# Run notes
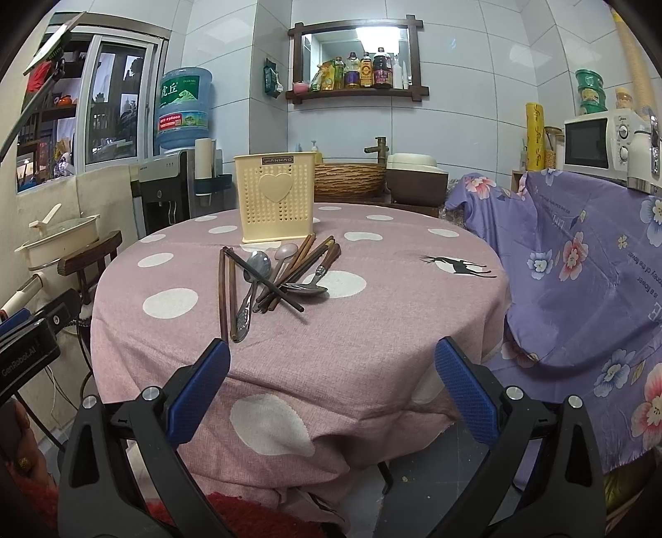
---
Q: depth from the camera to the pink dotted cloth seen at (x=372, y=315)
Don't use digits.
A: Twenty-two centimetres.
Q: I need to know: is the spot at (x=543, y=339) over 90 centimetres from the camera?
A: No.
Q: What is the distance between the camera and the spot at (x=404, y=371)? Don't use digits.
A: Seventeen centimetres.
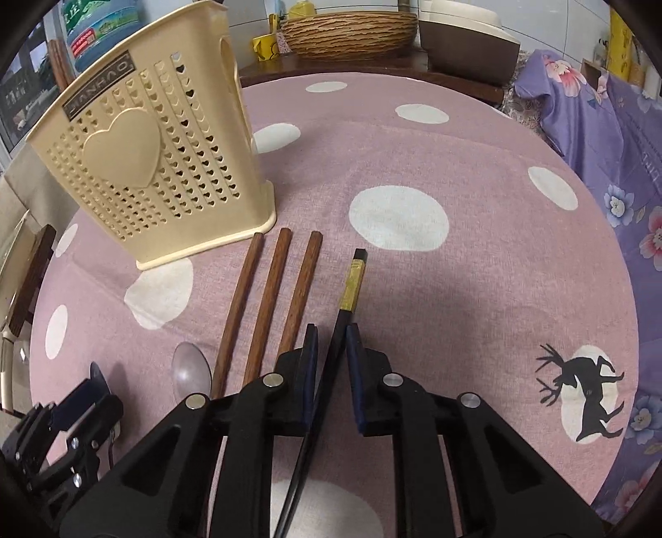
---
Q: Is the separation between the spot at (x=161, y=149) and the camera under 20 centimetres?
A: Yes.
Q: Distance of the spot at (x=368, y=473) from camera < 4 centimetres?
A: No.
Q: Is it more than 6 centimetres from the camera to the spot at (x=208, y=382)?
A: Yes.
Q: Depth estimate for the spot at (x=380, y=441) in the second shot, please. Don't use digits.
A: Ten centimetres.
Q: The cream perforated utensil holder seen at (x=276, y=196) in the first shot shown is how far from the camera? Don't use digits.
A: Forty-two centimetres.
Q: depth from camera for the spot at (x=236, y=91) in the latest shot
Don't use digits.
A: Twelve centimetres.
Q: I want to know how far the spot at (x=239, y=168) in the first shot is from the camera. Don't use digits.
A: Thirty-eight centimetres.
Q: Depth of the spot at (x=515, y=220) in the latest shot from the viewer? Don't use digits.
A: Sixteen centimetres.
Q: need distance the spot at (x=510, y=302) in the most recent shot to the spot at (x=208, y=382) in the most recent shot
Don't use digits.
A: Eighteen centimetres.
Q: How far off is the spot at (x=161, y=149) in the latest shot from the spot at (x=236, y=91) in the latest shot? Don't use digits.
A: Five centimetres.
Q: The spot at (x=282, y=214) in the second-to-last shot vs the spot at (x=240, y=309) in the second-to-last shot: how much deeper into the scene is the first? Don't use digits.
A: Twenty centimetres.
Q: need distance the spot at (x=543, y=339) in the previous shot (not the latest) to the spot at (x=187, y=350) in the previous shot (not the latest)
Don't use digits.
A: Eighty-six centimetres.
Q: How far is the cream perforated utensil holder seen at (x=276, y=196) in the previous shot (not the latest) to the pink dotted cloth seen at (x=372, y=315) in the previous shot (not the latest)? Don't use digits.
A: Twenty-eight centimetres.
